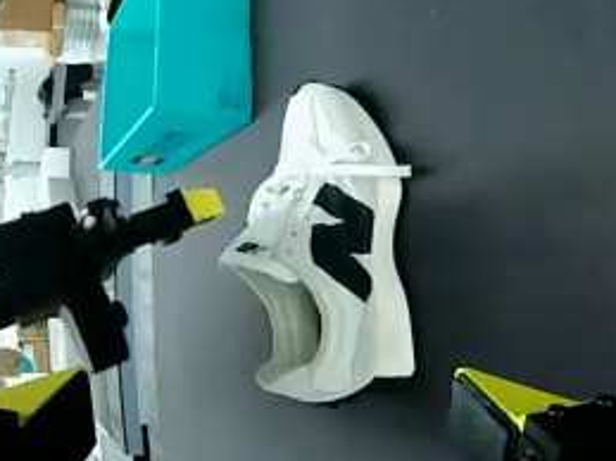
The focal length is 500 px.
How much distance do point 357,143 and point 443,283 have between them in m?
0.134

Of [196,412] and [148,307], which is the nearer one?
[196,412]

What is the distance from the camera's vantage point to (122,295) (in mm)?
1403

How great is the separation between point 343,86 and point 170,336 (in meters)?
0.645

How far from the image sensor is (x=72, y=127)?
12.934ft

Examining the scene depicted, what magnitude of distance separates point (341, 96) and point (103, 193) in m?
1.360

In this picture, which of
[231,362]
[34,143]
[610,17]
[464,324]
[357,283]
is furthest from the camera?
[34,143]

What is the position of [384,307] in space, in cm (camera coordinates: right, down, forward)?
(6.2, 6.3, 40.0)

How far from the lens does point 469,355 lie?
1.180 ft

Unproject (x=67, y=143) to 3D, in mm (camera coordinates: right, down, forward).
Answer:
(-2111, -747, 3993)

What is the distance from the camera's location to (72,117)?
150.39 inches

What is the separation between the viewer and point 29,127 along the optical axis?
411.4 centimetres

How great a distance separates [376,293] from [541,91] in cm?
20.2

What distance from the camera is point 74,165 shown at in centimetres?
221.3

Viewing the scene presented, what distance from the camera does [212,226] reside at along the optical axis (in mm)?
760

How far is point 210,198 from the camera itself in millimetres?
384

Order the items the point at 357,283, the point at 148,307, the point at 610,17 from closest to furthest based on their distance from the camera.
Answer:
the point at 610,17 → the point at 357,283 → the point at 148,307

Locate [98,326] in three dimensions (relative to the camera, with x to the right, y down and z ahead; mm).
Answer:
(-133, 64, 297)

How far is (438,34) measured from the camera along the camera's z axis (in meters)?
0.382

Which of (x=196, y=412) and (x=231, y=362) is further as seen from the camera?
(x=196, y=412)

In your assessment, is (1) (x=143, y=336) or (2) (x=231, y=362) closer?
(2) (x=231, y=362)

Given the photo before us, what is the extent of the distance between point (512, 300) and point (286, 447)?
36.9cm

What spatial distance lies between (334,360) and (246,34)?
1.580 ft
